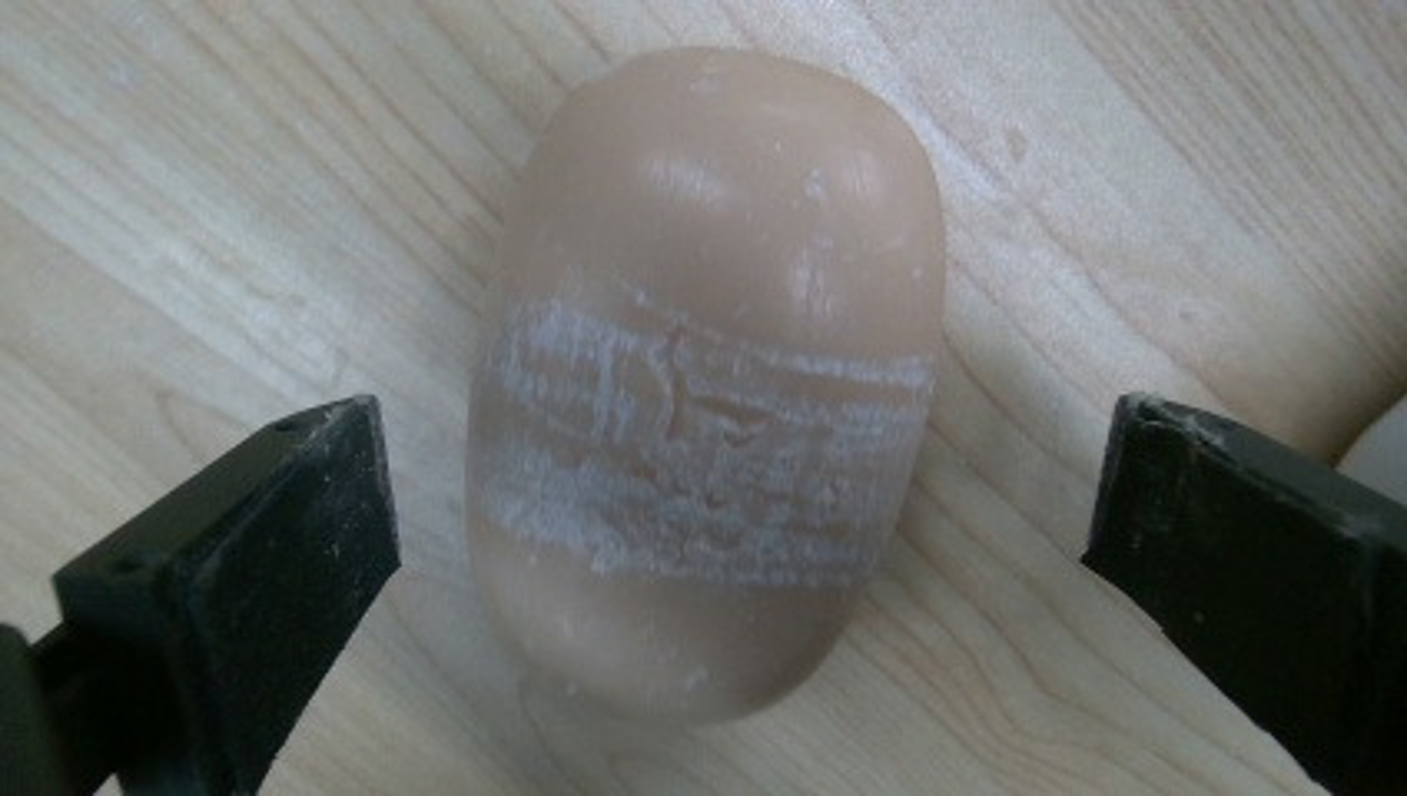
the peach oval soap bar at (715, 379) est. width - 1.9in
true length of the peach oval soap bar at (715, 379) - 3.0in
the peach oval soap bar at (715, 379) z distance from camera - 2.9in
